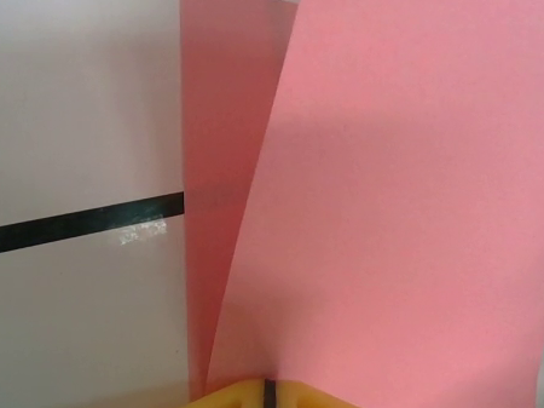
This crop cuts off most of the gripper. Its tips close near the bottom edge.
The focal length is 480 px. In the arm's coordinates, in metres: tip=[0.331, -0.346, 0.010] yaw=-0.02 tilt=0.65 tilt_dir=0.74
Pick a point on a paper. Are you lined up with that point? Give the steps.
Paper: pixel (423, 179)
Going straight down, the gripper lands at: (265, 401)
Error right in the image ~ 0.030 m
Error up in the image ~ 0.045 m
Image right, in the arm's axes = (cos(yaw), sin(yaw)) = (cos(-0.02), sin(-0.02)) = (1.000, -0.020)
Image up, in the arm's axes = (-sin(yaw), cos(yaw)) = (0.020, 1.000)
Move = error right * image right + error up * image up = 0.030 * (1.000, -0.020) + 0.045 * (0.020, 1.000) = (0.031, 0.044) m
New position = tip + move = (0.331, -0.346) + (0.031, 0.044) = (0.362, -0.302) m
Length of the move = sqrt(0.031**2 + 0.044**2) = 0.054 m
Lined up (within 0.02 m)? 0.054 >= 0.02, so no
